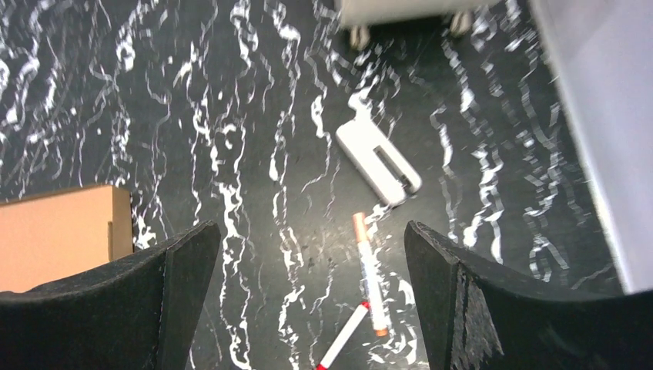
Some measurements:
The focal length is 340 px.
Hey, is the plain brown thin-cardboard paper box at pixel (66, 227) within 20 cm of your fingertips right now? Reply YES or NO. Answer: NO.
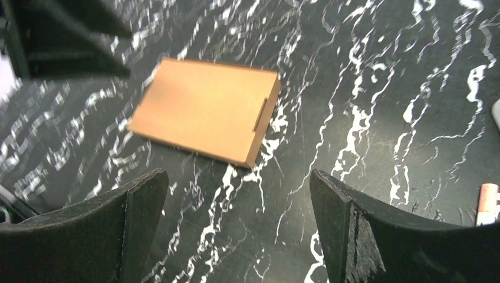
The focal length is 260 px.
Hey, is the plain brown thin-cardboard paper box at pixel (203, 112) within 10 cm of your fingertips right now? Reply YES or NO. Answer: NO.
